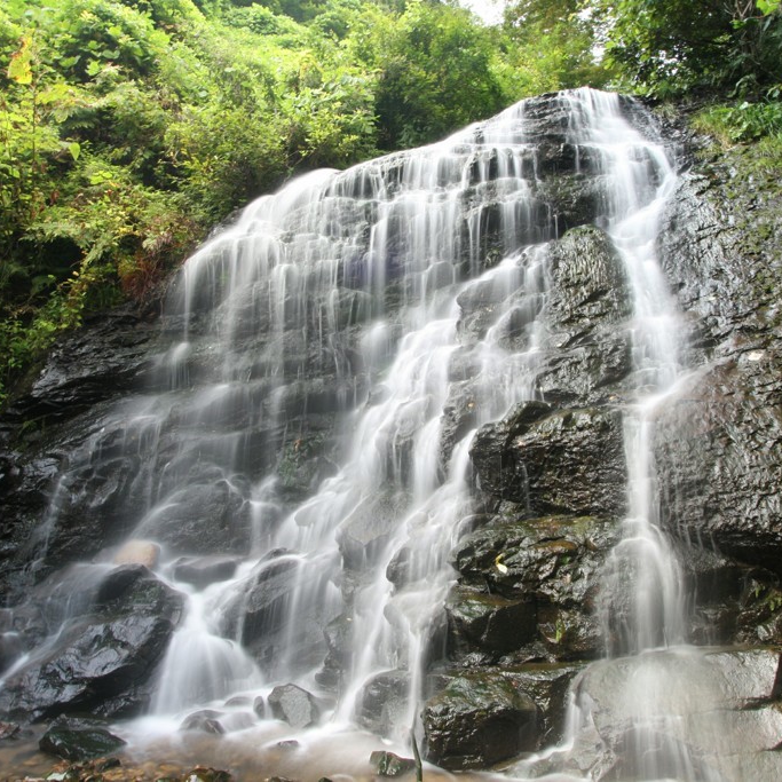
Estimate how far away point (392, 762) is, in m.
4.242
